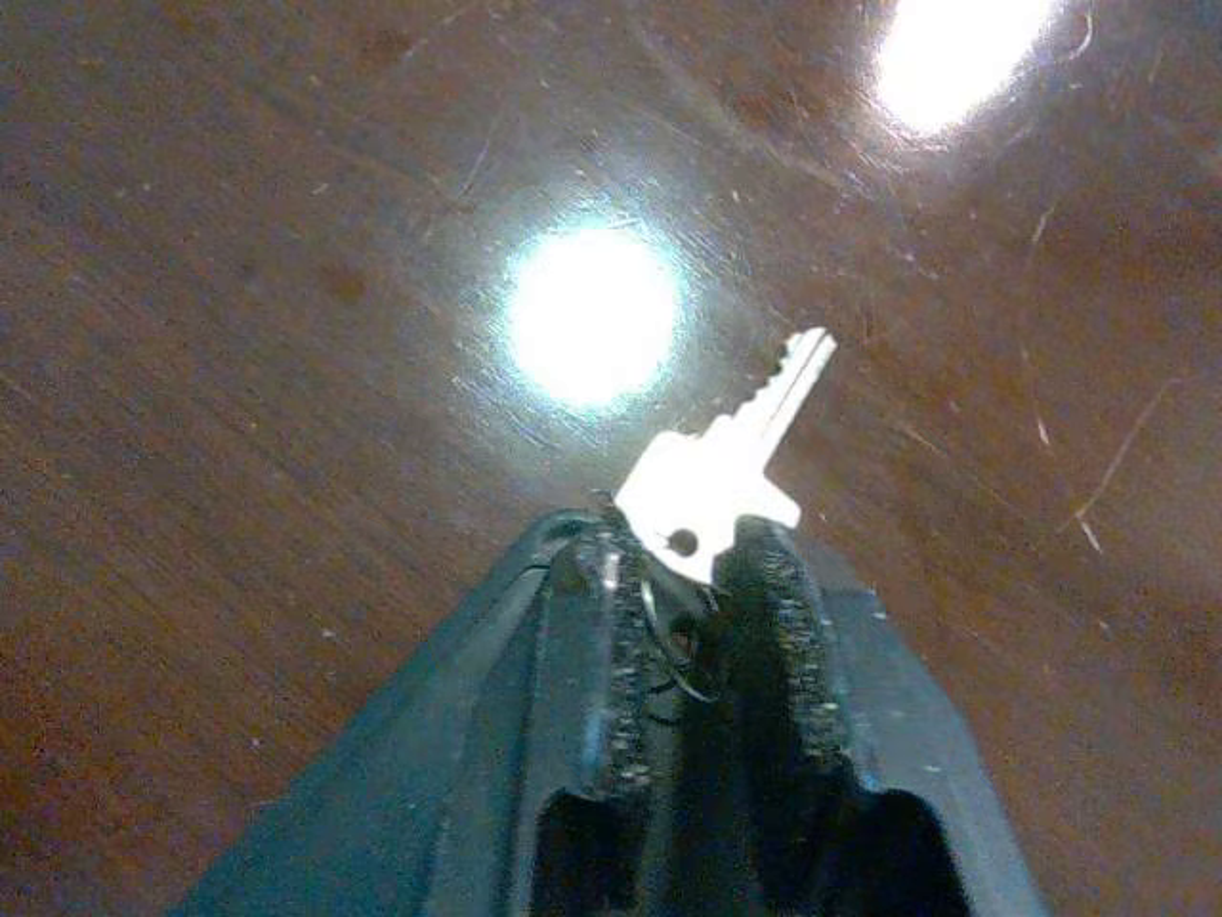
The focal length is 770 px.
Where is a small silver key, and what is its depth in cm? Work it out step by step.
Location: (720, 465)
Opposite edges: (719, 417), (797, 524)
Span in the image = √((797 - 719)² + (524 - 417)²) = 132 px
True span ≈ 2.0 cm
Distance from the camera = focal length · true span / span in the image = 770 · 2.0 / 132 = 11.7 cm
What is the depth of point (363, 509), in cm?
10.6
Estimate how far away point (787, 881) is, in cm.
7.5
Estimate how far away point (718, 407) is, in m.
0.118
